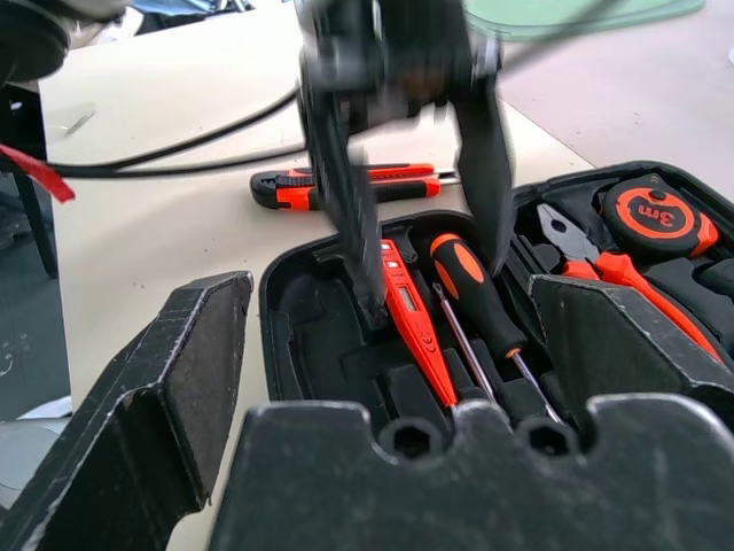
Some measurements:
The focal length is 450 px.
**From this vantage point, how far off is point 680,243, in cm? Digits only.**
26.2

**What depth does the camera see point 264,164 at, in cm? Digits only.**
37.0

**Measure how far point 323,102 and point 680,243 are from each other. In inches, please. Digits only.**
8.9

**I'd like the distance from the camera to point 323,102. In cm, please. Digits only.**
16.2

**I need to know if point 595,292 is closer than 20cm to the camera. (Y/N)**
Y.

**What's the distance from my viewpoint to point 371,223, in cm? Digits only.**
17.2

